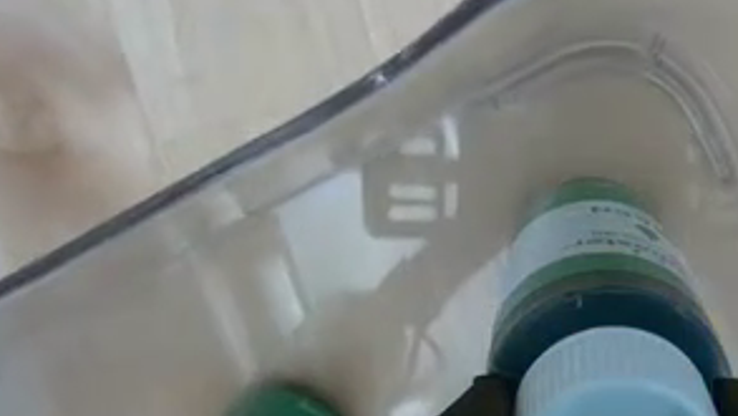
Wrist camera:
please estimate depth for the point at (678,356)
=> Depth: 93 millimeters.
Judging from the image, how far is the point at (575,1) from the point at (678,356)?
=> Roughly 105 millimeters in a straight line.
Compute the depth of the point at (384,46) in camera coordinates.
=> Roughly 187 millimeters from the viewpoint.
